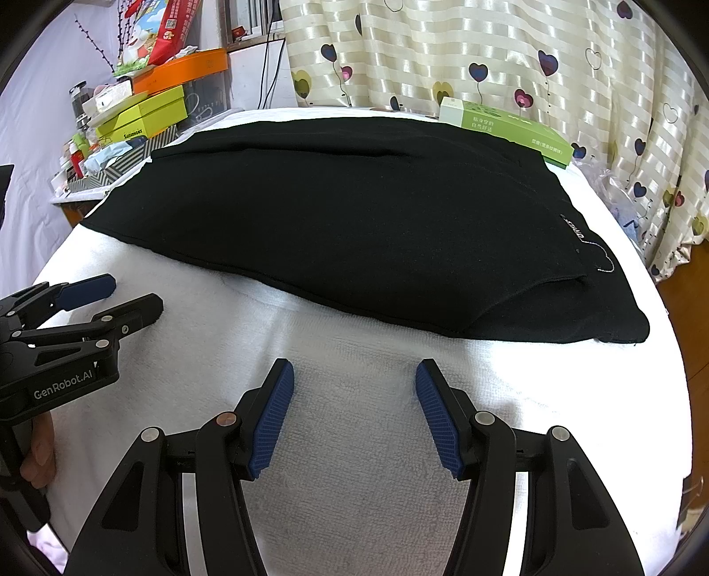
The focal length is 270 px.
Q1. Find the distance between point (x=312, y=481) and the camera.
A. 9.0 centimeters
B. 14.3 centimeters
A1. A

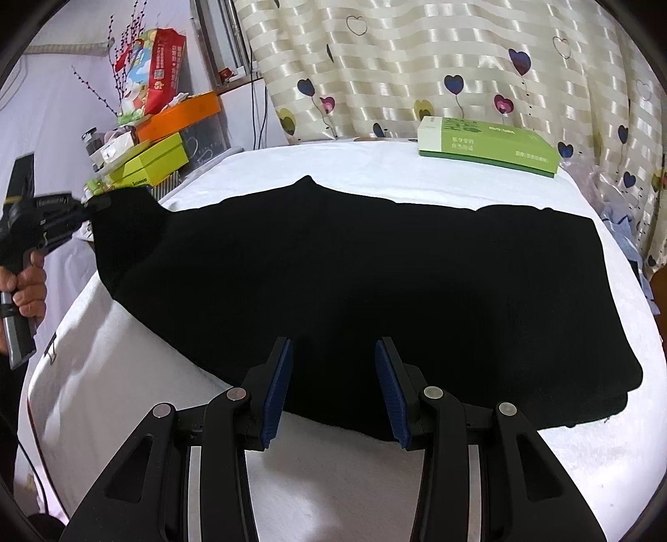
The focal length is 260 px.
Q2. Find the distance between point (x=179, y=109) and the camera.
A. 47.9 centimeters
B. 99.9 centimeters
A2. A

